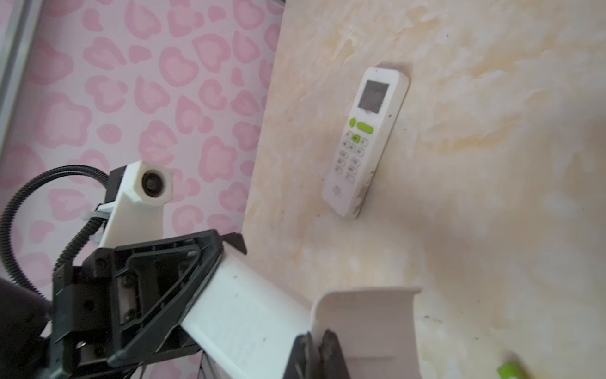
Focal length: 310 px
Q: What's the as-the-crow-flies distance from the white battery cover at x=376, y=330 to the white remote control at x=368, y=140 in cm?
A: 21.3 cm
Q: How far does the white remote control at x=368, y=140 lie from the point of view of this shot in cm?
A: 28.9 cm
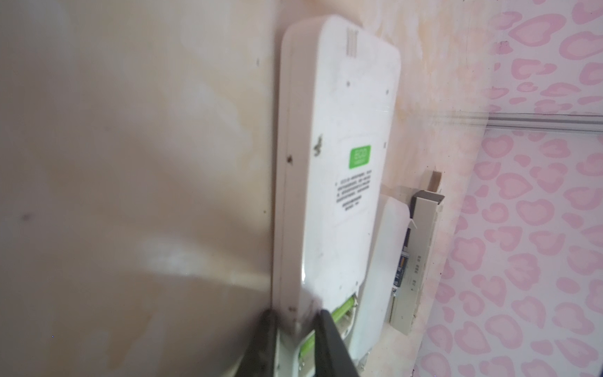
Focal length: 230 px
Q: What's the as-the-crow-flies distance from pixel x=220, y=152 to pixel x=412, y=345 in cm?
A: 61.6 cm
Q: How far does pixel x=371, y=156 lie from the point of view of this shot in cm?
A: 9.6 cm
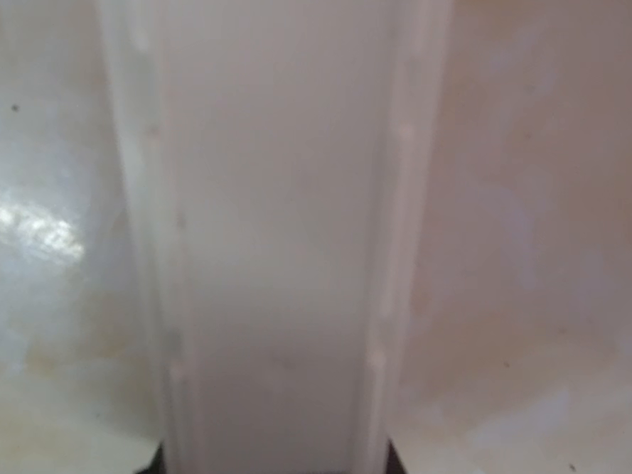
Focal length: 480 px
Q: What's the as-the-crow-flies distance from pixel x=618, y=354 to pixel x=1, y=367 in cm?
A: 12.0 cm
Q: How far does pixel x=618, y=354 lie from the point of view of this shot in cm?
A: 10.9 cm
